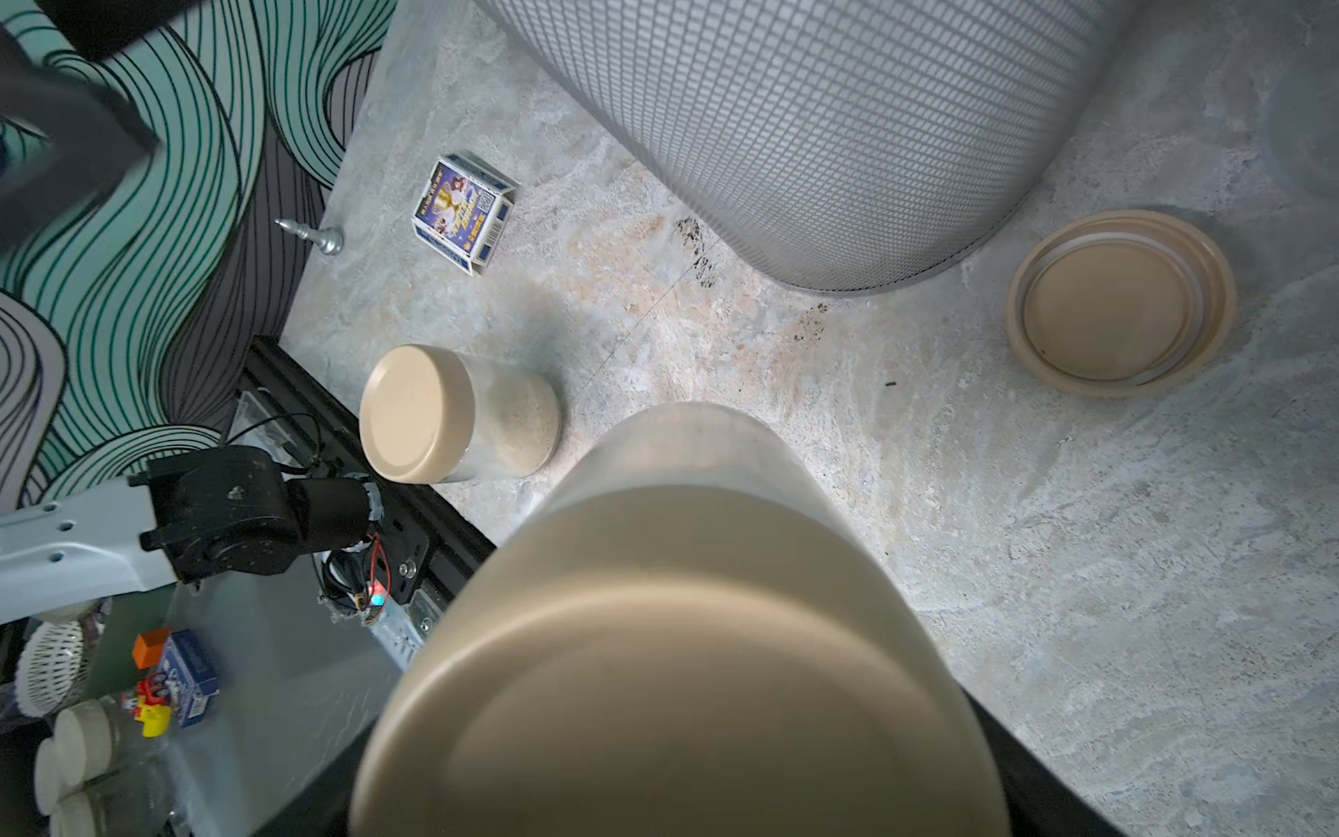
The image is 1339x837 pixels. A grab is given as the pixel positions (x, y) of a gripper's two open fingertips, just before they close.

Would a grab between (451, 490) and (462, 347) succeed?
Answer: Yes

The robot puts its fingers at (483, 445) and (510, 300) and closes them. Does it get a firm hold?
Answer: No

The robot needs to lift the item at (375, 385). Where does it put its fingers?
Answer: [[450, 489], [455, 347]]

